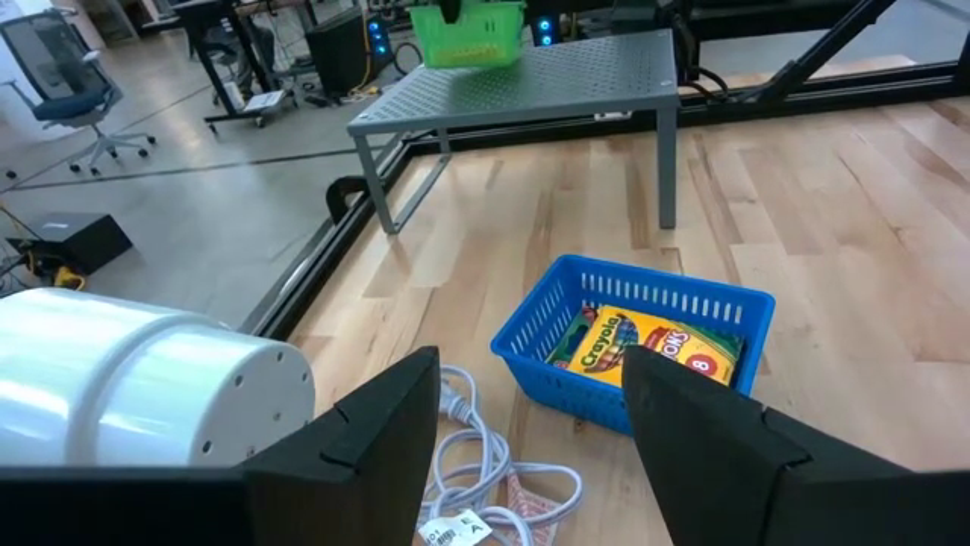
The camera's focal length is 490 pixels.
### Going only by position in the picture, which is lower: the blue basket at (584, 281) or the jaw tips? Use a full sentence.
In the picture, the jaw tips appear lower than the blue basket at (584, 281).

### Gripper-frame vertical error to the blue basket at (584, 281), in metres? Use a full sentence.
In the gripper's frame, the vertical correction needed to align with the blue basket at (584, 281) is 0.078 m down.

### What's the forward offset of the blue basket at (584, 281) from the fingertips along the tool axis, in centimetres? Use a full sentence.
In the gripper's forward direction, the gap from the tips to the blue basket at (584, 281) measures 26.3 cm.

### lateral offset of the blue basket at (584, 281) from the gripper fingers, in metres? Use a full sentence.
I need to move sideways to line up with the blue basket at (584, 281), and the move is 0.063 m right.

